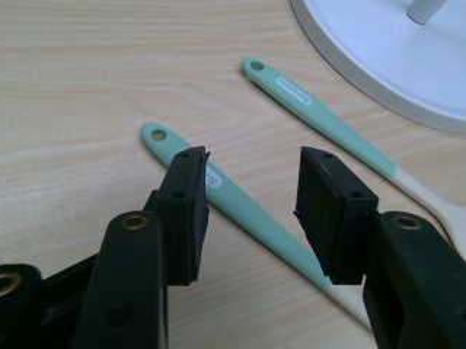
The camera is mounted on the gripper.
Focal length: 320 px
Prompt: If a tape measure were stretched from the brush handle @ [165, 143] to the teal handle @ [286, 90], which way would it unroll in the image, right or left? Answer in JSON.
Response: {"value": "right"}

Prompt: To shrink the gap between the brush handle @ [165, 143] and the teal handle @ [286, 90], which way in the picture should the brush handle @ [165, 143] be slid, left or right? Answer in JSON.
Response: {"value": "right"}

